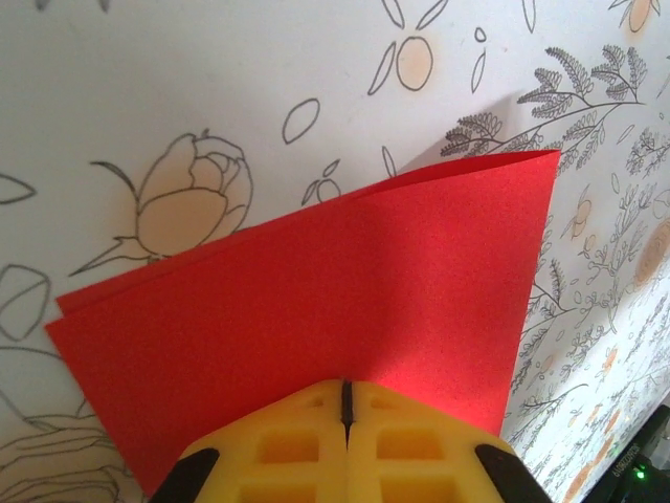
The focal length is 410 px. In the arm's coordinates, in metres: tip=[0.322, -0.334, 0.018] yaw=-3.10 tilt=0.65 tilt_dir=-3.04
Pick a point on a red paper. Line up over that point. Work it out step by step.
Red paper: pixel (394, 285)
Spot straight below the gripper: (341, 396)
Offset right in the image ≈ 0.010 m
Offset up in the image ≈ 0.028 m
Image right, in the arm's axes = (cos(yaw), sin(yaw)) = (cos(-3.10), sin(-3.10)) = (-0.999, -0.042)
Image up, in the arm's axes = (-sin(yaw), cos(yaw)) = (0.042, -0.999)
Move = offset right × image right + offset up × image up = 0.010 × (-0.999, -0.042) + 0.028 × (0.042, -0.999) = (-0.009, -0.028) m
New position = tip + move = (0.322, -0.334) + (-0.009, -0.028) = (0.313, -0.362) m
Length of the move = √((-0.009)² + (-0.028)²) = 0.029 m
Lined up before the move (within 0.02 m)? 0.029 ≥ 0.02, so no
